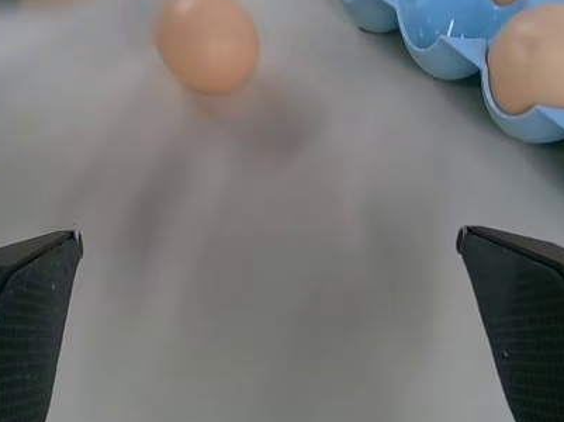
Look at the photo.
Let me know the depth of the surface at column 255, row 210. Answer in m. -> 0.202 meters
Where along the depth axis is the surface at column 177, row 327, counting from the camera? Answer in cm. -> 17.1 centimeters
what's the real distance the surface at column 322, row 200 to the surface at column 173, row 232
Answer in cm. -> 5.6 centimeters
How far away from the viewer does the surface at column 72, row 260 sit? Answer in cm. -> 9.9 centimeters
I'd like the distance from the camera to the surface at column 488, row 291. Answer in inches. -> 3.8 inches
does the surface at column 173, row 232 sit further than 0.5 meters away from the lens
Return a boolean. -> False
